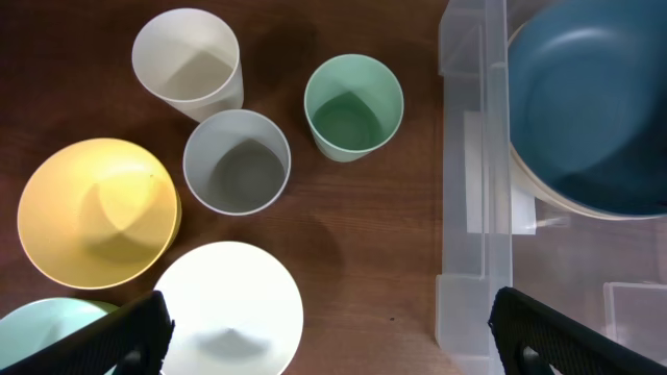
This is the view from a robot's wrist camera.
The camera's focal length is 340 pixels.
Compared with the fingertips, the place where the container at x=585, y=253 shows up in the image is higher.
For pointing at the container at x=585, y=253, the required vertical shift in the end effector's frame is down.
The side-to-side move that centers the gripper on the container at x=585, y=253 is 25.4 centimeters right.
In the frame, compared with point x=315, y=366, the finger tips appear higher.
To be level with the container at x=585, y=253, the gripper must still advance 20.5 centimeters.
